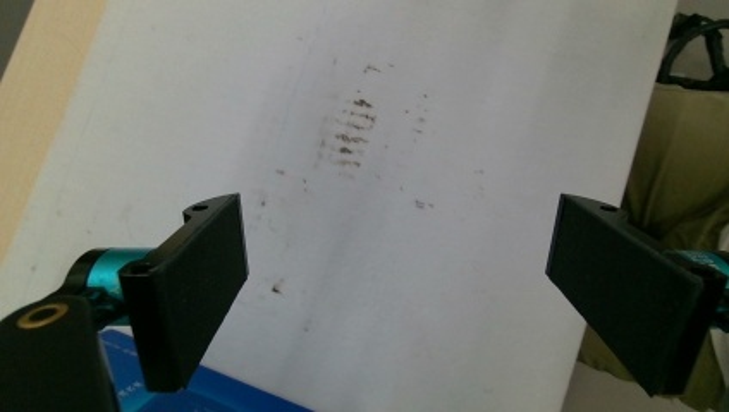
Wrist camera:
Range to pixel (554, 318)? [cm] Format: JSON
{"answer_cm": 31.0}
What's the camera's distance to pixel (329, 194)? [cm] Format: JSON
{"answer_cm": 32.7}
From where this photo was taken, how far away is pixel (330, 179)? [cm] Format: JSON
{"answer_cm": 32.8}
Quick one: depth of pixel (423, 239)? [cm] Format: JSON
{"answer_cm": 32.0}
